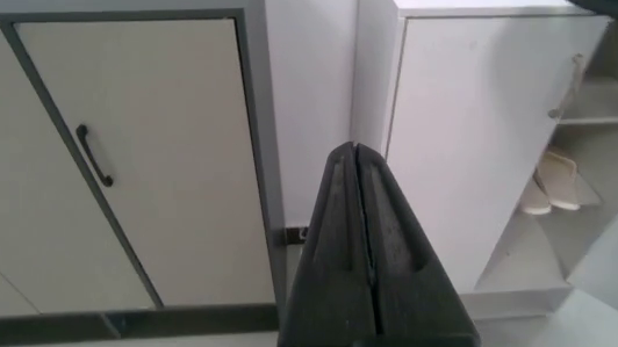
the point at (108, 273) z-depth: 68 cm
real distance the point at (128, 252) to the point at (235, 236): 18 cm
camera range to the point at (7, 190): 54 cm
closer: the point at (235, 236) or the point at (167, 101): the point at (167, 101)
closest to lens, the point at (128, 252) or the point at (65, 134): the point at (65, 134)
distance camera to the point at (170, 269): 68 cm
